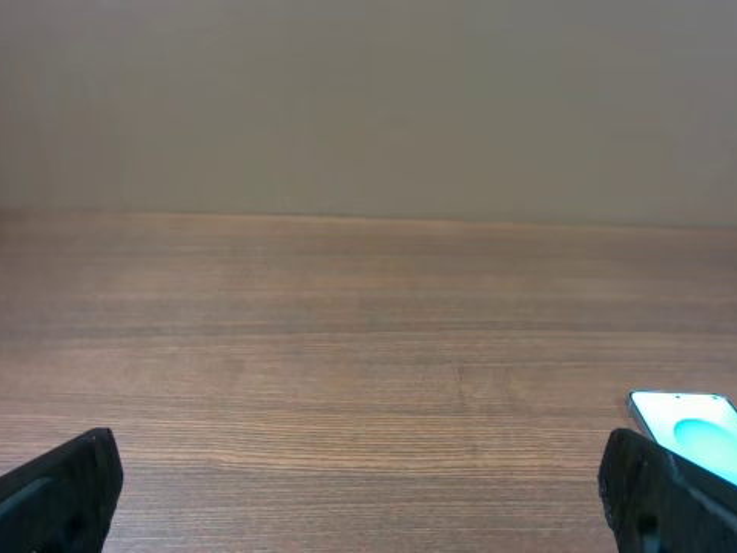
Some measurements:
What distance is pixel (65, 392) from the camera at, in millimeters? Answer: approximately 346 mm
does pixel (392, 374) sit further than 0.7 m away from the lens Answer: no
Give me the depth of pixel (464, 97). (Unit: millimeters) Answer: approximately 565 mm
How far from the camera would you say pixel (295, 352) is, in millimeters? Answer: approximately 395 mm
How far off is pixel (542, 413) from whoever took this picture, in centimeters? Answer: approximately 34.6 cm
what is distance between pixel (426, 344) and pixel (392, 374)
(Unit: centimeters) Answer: approximately 4.7 cm
